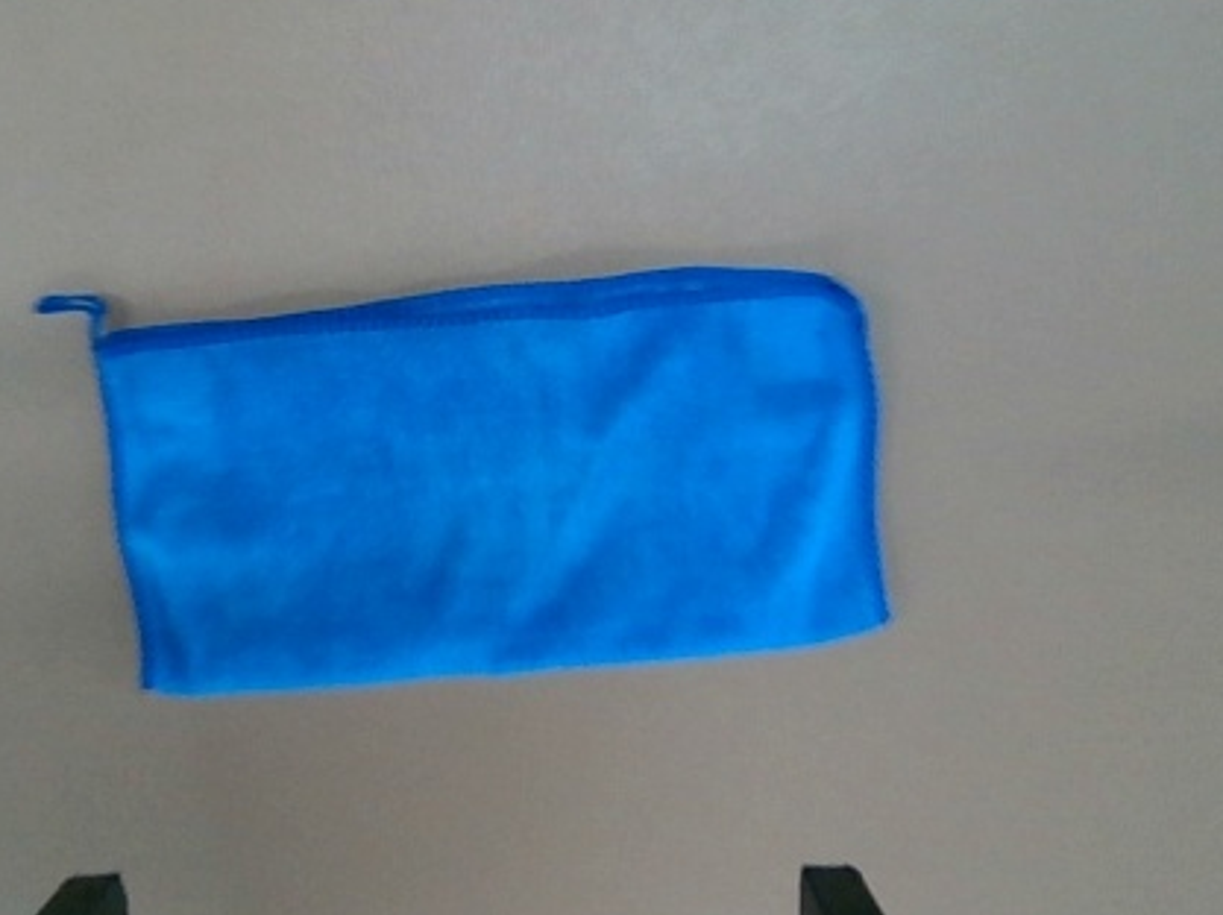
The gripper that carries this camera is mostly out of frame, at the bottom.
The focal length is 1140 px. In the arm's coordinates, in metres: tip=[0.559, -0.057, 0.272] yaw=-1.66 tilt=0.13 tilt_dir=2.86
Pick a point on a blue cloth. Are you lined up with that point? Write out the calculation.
Blue cloth: at (614, 470)
Where the gripper would land: (521, 462)
Offset right in the image ≈ 0.035 m
Offset up in the image ≈ -0.004 m
Image right, in the arm's axes = (cos(yaw), sin(yaw)) = (cos(-1.66), sin(-1.66)) = (-0.089, -0.996)
Image up, in the arm's axes = (-sin(yaw), cos(yaw)) = (0.996, -0.089)
Move = offset right × image right + offset up × image up = 0.035 × (-0.089, -0.996) + (-0.004) × (0.996, -0.089) = (-0.007, -0.035) m
Target = tip + move = (0.559, -0.057) + (-0.007, -0.035) = (0.552, -0.092) m
Distance to move = √((-0.007)² + (-0.035)²) = 0.036 m
Lined up (within 0.02 m)? 0.036 ≥ 0.02, so no
